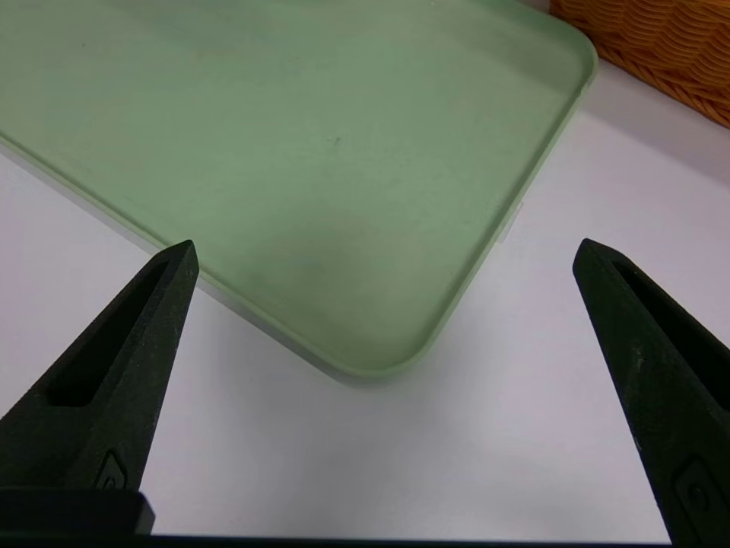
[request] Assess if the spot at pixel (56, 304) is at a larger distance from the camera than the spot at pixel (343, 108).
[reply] no
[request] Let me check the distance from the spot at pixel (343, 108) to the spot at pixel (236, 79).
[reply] 71 millimeters
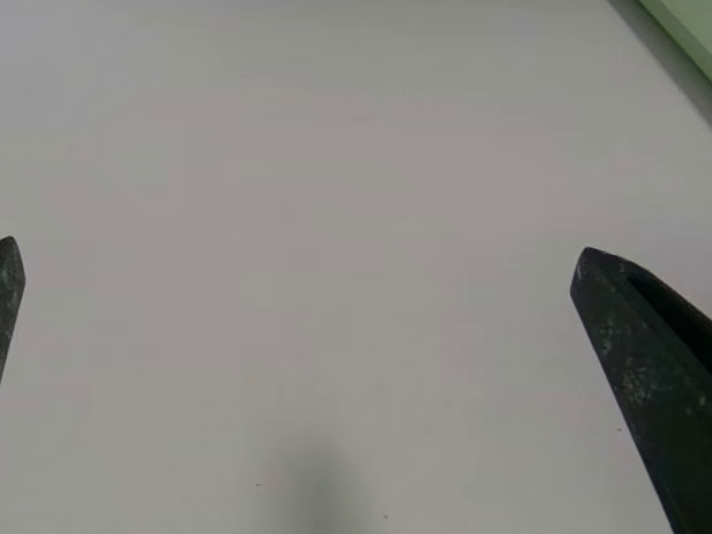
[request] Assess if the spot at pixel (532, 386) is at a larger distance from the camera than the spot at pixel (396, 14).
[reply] no
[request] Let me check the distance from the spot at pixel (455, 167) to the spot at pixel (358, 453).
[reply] 134 millimeters
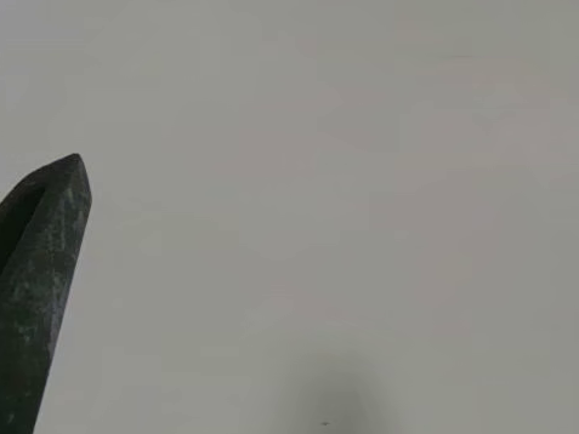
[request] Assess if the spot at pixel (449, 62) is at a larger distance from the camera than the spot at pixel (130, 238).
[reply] yes
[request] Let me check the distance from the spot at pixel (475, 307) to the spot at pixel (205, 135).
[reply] 110 millimeters
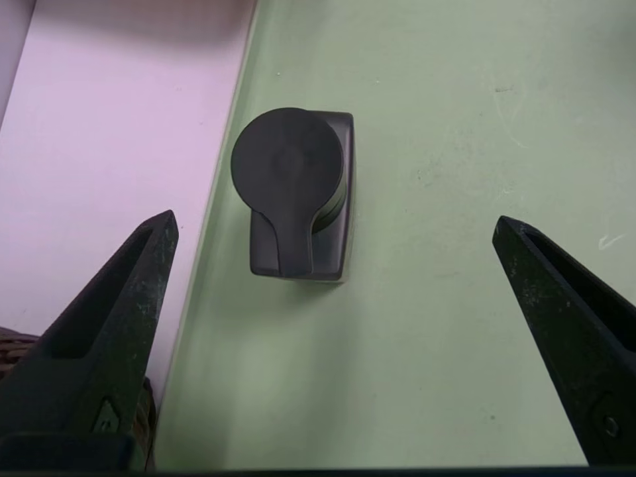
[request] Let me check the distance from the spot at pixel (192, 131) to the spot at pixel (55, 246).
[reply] 120 millimeters
